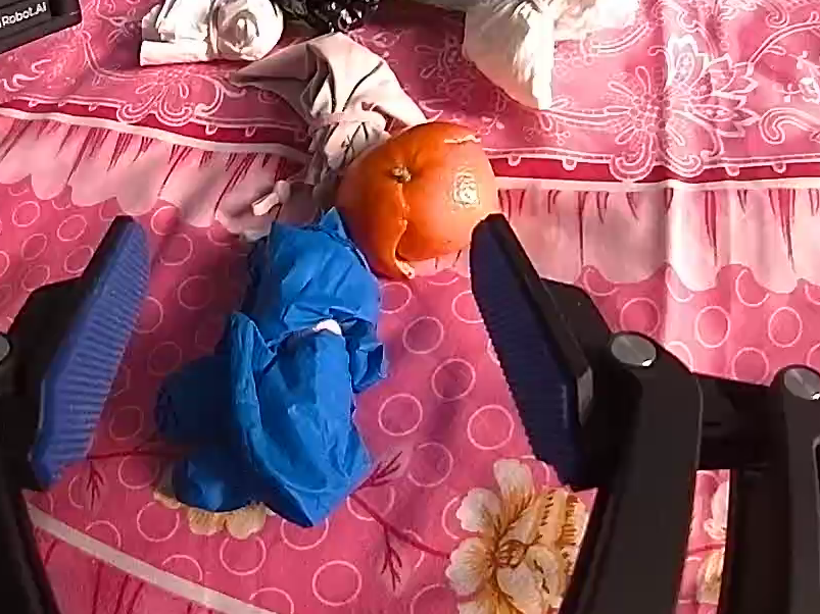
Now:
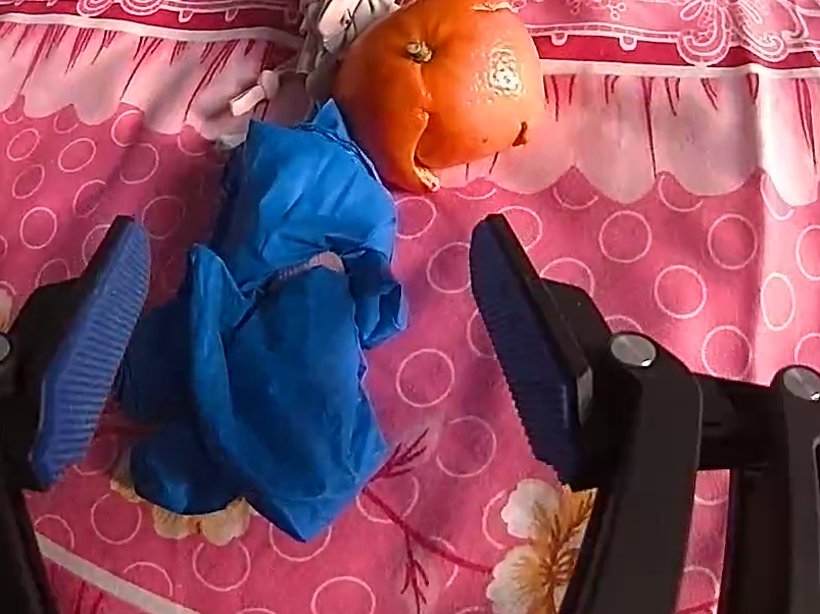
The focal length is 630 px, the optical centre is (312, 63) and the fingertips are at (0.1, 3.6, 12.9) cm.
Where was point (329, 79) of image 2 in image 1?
[331, 191]
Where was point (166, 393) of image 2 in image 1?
[202, 423]
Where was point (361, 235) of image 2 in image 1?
[354, 309]
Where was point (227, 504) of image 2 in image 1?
[247, 505]
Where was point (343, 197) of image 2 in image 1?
[342, 281]
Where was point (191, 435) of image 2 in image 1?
[224, 452]
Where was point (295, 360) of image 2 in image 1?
[307, 395]
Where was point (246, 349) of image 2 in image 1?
[271, 385]
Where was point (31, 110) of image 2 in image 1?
[77, 199]
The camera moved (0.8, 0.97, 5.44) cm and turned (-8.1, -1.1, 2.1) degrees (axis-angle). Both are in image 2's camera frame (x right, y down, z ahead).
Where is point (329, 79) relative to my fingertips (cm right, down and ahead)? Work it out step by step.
Match in image 1: (331, 191)
Lens distortion: too large to triangulate
Depth by eye ≈ 19.2 cm
Right of the camera = (x − centre x) × depth ÷ focal length = (329 − 312) × 19.2 ÷ 630 = 0.5 cm
Down from the camera = (y − centre y) × depth ÷ focal length = (79 − 63) × 19.2 ÷ 630 = 0.5 cm
Offset = (right, down, depth) − fingertips = (0.5, 0.5, 19.2) − (0.1, 3.6, 12.9) = (0.4, -3.1, 6.3) cm
Between the fingers? no
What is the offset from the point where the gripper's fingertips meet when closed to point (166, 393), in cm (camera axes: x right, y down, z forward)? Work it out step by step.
Match in image 1: (202, 423)
Lens distortion: too large to triangulate
Depth by eye ≈ 13.2 cm
Right of the camera ≈ -3.5 cm
Down from the camera ≈ 7.9 cm
Offset = (right, down, depth) − fingertips = (-3.5, 7.9, 13.2) − (0.1, 3.6, 12.9) = (-3.6, 4.3, 0.3) cm
Between the fingers? no
